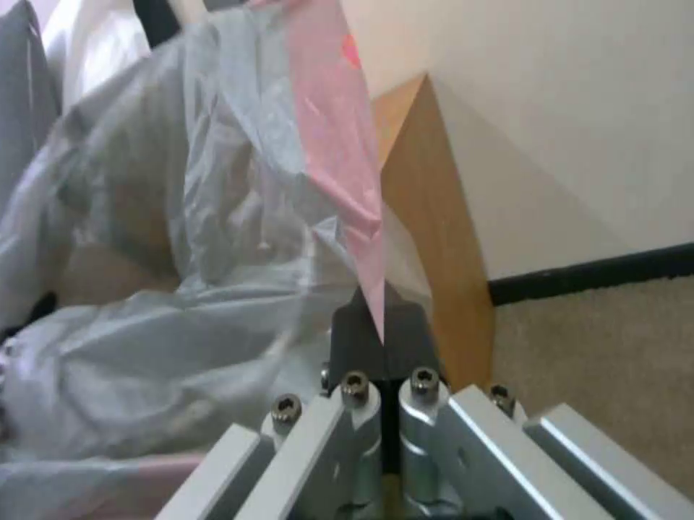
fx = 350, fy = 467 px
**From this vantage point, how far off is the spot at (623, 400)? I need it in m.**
about 0.564m

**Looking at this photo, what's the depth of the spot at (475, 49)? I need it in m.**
about 0.609m

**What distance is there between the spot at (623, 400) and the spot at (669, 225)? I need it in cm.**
about 26.7cm

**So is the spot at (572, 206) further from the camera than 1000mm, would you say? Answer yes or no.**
no

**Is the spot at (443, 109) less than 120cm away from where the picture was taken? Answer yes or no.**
yes

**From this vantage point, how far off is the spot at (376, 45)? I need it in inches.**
about 26.1in

